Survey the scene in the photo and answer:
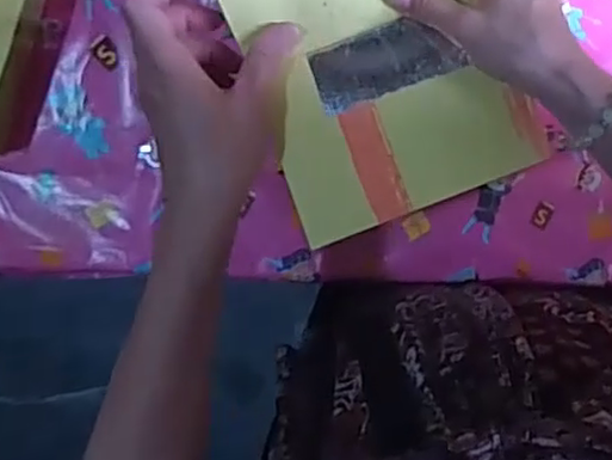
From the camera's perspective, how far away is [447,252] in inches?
24.63

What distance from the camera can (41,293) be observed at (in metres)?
1.707

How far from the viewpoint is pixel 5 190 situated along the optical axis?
2.159 feet

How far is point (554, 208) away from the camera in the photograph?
0.613 metres

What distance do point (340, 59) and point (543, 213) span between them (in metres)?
0.263

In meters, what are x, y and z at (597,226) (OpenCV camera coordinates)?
(0.248, -0.001, 0.608)

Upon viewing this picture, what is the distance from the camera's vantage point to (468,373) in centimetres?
47.6

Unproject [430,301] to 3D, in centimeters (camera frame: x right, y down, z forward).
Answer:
(9.8, 5.4, 58.6)

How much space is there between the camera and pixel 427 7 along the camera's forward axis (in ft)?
1.395

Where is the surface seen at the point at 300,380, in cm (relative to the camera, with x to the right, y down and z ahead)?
(0.2, 10.7, 59.0)

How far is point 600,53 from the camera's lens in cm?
58.9

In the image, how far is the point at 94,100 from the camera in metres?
0.631

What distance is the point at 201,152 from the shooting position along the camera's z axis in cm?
42.5
